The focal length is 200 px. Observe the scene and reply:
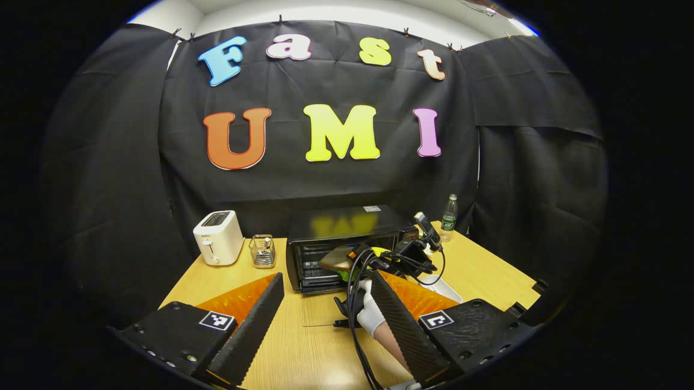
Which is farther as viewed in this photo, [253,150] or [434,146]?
[434,146]

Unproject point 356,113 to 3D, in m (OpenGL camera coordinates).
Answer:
(0.050, 0.405, -0.774)

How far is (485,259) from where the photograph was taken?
53.0 cm

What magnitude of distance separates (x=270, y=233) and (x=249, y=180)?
0.889ft

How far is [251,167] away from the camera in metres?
0.697

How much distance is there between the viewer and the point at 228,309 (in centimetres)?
7.3

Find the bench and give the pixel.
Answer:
[308, 357]

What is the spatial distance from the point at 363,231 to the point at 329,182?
0.403 metres

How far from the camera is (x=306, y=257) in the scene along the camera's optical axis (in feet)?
1.696

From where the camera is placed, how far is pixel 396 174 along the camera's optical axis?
2.825 ft

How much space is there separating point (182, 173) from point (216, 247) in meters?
0.458

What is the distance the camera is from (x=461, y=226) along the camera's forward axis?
1.004 m

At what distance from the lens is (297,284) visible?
0.411m

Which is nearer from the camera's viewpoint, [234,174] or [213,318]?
[213,318]

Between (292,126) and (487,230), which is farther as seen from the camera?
(487,230)

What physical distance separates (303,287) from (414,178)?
28.79 inches

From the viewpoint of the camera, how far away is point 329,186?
31.27 inches

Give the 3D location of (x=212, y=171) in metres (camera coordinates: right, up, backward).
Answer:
(-0.554, 0.113, -0.650)
